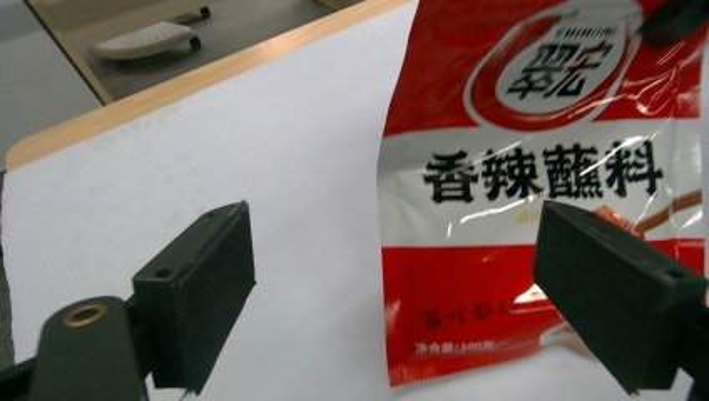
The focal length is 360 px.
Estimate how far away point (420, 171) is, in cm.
17.4
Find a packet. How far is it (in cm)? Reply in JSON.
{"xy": [545, 109], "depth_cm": 16.9}
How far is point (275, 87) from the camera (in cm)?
37.1
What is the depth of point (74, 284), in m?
0.24
